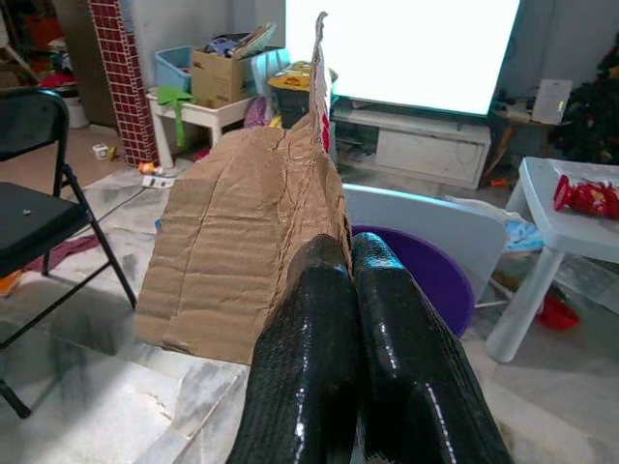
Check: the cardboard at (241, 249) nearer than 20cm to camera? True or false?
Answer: True.
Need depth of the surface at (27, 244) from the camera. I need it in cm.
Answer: Around 97.6cm.
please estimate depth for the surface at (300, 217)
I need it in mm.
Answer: Looks like 138mm.
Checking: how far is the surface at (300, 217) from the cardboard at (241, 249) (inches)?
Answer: About 0.9in.
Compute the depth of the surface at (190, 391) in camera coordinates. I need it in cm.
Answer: It's roughly 108.0cm from the lens.
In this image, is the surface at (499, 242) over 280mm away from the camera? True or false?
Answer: True.
